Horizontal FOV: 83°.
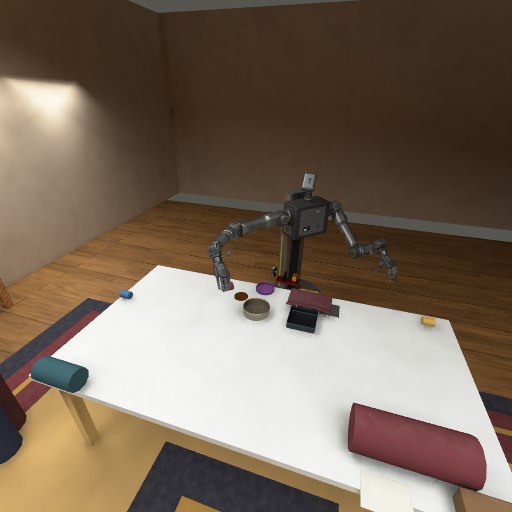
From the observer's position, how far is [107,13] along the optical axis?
4.08m

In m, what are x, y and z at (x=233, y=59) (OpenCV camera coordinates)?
(-0.398, -3.475, 5.057)

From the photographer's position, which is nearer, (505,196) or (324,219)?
(324,219)

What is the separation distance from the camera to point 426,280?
361.4cm

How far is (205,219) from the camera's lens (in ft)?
17.26

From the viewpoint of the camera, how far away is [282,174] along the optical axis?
575.3cm

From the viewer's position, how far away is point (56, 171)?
3.73 meters

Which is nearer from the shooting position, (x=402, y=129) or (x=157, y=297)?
(x=157, y=297)

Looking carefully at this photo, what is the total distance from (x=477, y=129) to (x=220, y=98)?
4.38 metres

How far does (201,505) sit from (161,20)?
6.75 m

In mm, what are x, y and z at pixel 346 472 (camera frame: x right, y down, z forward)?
(352, 841, 1111)

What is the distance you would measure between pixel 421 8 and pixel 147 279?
17.141 ft

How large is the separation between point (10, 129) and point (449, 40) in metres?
5.85

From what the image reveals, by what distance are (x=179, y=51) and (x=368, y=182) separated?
4244mm

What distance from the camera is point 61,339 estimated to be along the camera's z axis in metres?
2.63

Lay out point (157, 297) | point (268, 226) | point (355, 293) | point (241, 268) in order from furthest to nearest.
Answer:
point (241, 268) → point (355, 293) → point (268, 226) → point (157, 297)

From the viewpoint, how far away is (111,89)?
4358 millimetres

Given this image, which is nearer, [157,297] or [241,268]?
[157,297]

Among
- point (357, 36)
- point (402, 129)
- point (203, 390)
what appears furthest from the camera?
point (402, 129)

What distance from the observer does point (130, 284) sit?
11.300 ft

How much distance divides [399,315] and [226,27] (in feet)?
17.73

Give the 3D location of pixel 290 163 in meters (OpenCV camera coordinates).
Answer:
(0.676, -1.814, 5.606)

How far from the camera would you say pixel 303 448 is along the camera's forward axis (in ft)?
3.88
